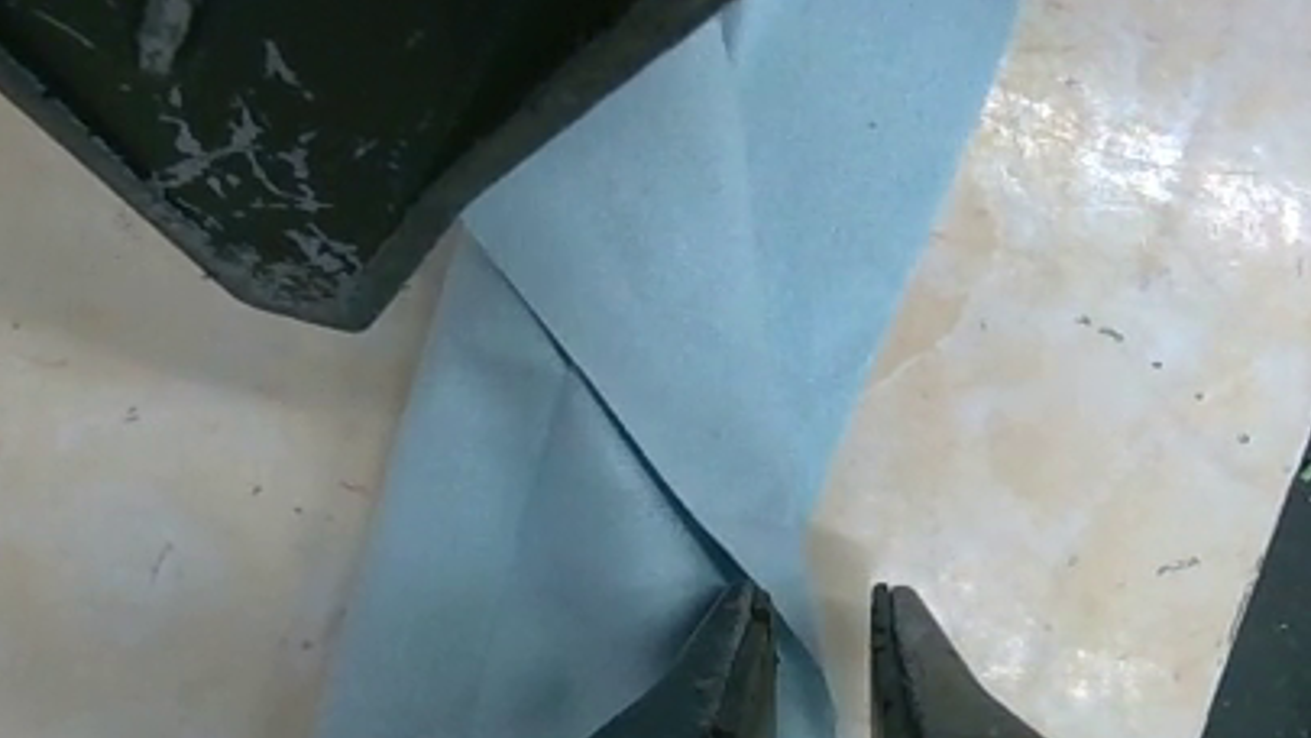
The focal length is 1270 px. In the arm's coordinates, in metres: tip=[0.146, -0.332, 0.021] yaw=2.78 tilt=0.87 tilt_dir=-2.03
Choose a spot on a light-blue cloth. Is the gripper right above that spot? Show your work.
Light-blue cloth: at (674, 292)
Spot straight below the gripper: (816, 609)
Error right in the image ≈ -0.018 m
Error up in the image ≈ 0.039 m
Image right, in the arm's axes = (cos(yaw), sin(yaw)) = (cos(2.78), sin(2.78)) = (-0.935, 0.354)
Image up, in the arm's axes = (-sin(yaw), cos(yaw)) = (-0.354, -0.935)
Move = error right × image right + error up × image up = -0.018 × (-0.935, 0.354) + 0.039 × (-0.354, -0.935) = (0.003, -0.043) m
Target = tip + move = (0.146, -0.332) + (0.003, -0.043) = (0.149, -0.375) m
Distance to move = √(0.003² + (-0.043)²) = 0.043 m
Lined up (within 0.02 m)? 0.043 ≥ 0.02, so no
